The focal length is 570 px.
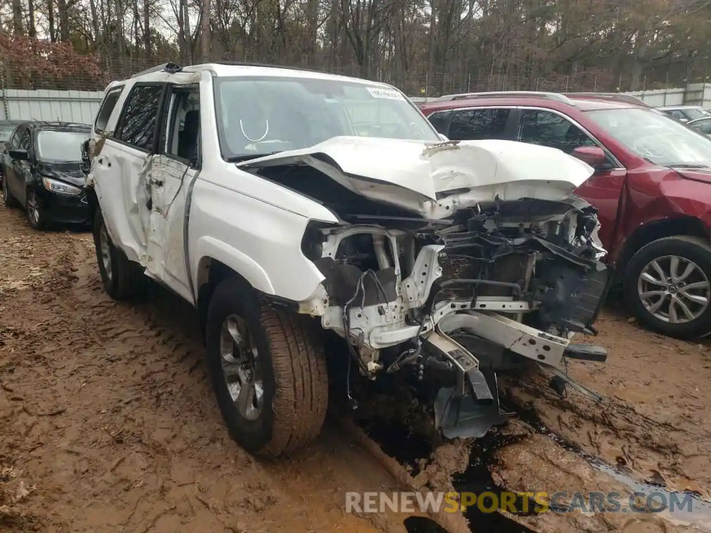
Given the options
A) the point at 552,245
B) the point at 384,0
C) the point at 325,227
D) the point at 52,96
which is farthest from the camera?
the point at 384,0

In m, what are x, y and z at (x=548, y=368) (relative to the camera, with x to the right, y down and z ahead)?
(1.16, 0.62, 3.42)

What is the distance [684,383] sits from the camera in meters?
3.95

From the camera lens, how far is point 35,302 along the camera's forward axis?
5512 millimetres

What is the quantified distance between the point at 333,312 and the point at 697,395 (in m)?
2.79

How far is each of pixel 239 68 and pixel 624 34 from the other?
38034mm

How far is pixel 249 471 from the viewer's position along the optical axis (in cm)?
296

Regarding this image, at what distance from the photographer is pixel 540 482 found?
9.57ft

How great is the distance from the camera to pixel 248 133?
3.49 m

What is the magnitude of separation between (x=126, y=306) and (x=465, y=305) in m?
3.62

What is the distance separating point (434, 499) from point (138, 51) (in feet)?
95.4

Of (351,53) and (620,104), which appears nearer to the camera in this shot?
(620,104)

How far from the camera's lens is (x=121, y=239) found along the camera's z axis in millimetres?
4535

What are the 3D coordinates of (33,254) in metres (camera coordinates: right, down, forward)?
(-4.13, -0.15, 7.28)

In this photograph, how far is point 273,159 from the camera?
2881 millimetres

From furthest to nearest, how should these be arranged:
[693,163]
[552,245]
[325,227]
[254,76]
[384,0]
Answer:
[384,0], [693,163], [254,76], [552,245], [325,227]

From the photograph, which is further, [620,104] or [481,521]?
[620,104]

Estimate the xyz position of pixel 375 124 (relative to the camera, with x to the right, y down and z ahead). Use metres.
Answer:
(0.15, -1.05, 4.18)

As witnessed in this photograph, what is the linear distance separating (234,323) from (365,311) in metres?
0.89

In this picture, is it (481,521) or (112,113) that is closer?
(481,521)

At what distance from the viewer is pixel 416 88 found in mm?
25062

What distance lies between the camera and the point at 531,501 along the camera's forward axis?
2.79 meters

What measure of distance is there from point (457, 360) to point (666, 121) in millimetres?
4549
